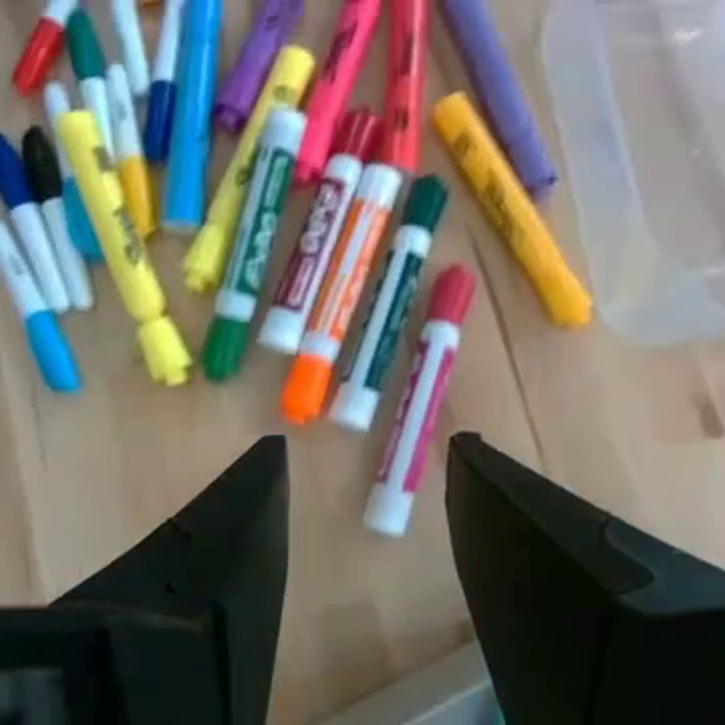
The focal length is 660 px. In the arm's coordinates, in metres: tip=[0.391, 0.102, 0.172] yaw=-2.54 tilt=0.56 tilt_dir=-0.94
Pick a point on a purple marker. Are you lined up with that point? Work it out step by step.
Purple marker: pixel (260, 61)
Where the gripper would land: (346, 480)
Error right in the image ≈ -0.041 m
Error up in the image ≈ 0.192 m
Image right, in the arm's axes = (cos(yaw), sin(yaw)) = (cos(-2.54), sin(-2.54)) = (-0.824, -0.566)
Image up, in the arm's axes = (-sin(yaw), cos(yaw)) = (0.566, -0.824)
Move = error right · image right + error up · image up = -0.041 · (-0.824, -0.566) + 0.192 · (0.566, -0.824) = (0.142, -0.135) m
Goal = tip + move = (0.391, 0.102) + (0.142, -0.135) = (0.533, -0.033) m
Distance to move = √(0.142² + (-0.135)²) = 0.196 m
Lined up (within 0.02 m)? 0.196 ≥ 0.02, so no
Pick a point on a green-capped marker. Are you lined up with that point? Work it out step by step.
Green-capped marker: pixel (286, 121)
Where the gripper would land: (346, 480)
Error right in the image ≈ -0.027 m
Error up in the image ≈ 0.153 m
Image right, in the arm's axes = (cos(yaw), sin(yaw)) = (cos(-2.54), sin(-2.54)) = (-0.824, -0.566)
Image up, in the arm's axes = (-sin(yaw), cos(yaw)) = (0.566, -0.824)
Move = error right · image right + error up · image up = -0.027 · (-0.824, -0.566) + 0.153 · (0.566, -0.824) = (0.109, -0.111) m
Goal = tip + move = (0.391, 0.102) + (0.109, -0.111) = (0.500, -0.009) m
Distance to move = √(0.109² + (-0.111)²) = 0.156 m
Lined up (within 0.02 m)? 0.156 ≥ 0.02, so no
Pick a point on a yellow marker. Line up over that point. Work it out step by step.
Yellow marker: pixel (470, 141)
Where the gripper would land: (346, 480)
Error right in the image ≈ 0.057 m
Error up in the image ≈ 0.154 m
Image right, in the arm's axes = (cos(yaw), sin(yaw)) = (cos(-2.54), sin(-2.54)) = (-0.824, -0.566)
Image up, in the arm's axes = (-sin(yaw), cos(yaw)) = (0.566, -0.824)
Move = error right · image right + error up · image up = 0.057 · (-0.824, -0.566) + 0.154 · (0.566, -0.824) = (0.040, -0.159) m
Goal = tip + move = (0.391, 0.102) + (0.040, -0.159) = (0.431, -0.057) m
Distance to move = √(0.040² + (-0.159)²) = 0.164 m
Lined up to begin with (within 0.02 m)? 0.164 ≥ 0.02, so no
